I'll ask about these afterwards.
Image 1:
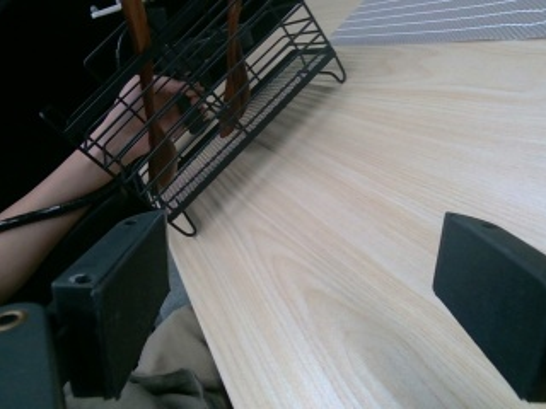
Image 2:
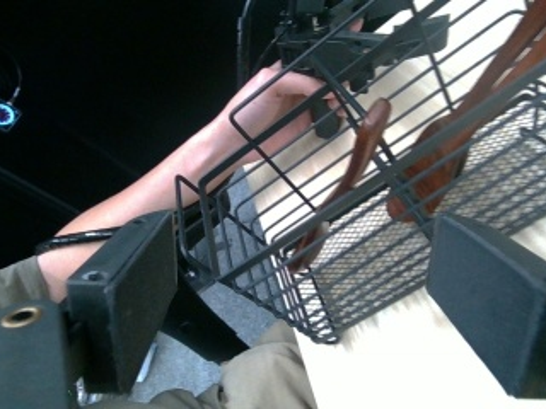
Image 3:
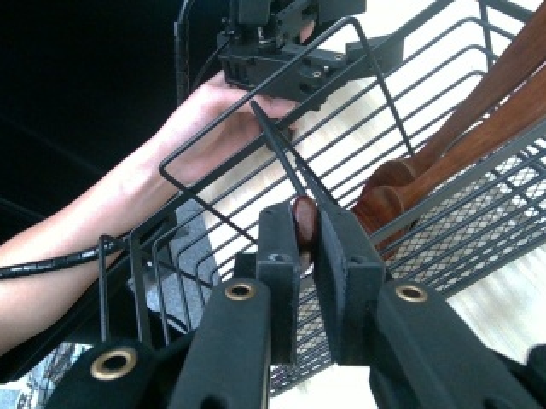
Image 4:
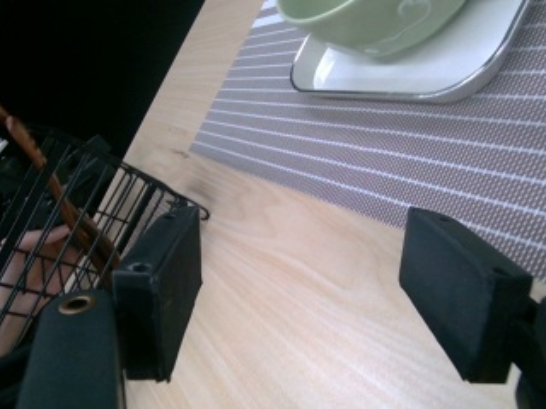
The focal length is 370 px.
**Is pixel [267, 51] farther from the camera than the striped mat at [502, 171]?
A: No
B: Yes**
B

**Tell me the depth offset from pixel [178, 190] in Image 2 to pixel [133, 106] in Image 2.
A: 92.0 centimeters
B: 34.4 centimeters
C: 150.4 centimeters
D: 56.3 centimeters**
A

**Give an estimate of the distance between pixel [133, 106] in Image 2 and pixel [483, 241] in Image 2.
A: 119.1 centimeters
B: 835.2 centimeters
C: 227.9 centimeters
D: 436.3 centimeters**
A

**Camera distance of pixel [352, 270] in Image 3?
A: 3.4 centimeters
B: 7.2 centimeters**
B

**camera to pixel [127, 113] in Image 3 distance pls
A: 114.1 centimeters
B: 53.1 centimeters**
A

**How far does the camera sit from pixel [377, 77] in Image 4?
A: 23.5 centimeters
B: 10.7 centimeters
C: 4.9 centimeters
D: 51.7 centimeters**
A

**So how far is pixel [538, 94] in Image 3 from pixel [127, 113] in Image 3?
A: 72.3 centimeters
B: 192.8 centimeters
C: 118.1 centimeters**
C

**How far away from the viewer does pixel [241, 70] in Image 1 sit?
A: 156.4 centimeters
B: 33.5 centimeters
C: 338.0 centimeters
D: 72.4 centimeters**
B

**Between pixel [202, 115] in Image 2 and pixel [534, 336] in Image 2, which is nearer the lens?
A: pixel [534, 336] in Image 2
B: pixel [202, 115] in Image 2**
A

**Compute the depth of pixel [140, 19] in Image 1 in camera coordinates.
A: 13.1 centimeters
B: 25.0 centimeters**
B

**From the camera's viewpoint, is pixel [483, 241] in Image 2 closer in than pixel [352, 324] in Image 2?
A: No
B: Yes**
B

